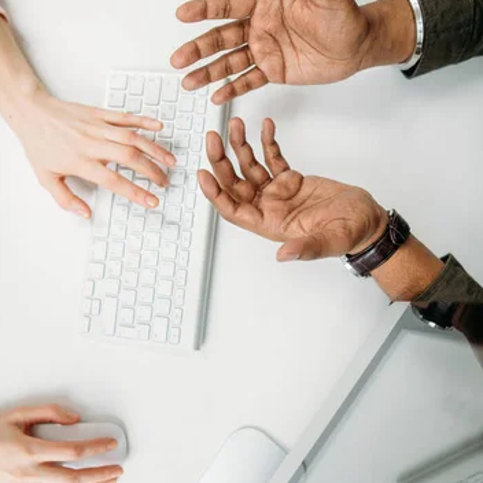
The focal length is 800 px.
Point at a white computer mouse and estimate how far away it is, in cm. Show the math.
Location: (87, 435)
Opposite edges: (33, 428), (126, 450)
Size in the image = √((126 − 33)² + (450 − 428)²) = 96 px
Real size ≈ 9.9 cm
Distance from the camera = focal length × real size ÷ size in the image = 800 × 9.9 ÷ 96 = 82.5 cm
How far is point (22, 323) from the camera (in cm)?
87.0
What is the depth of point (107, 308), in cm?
83.4
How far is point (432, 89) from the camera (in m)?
0.83
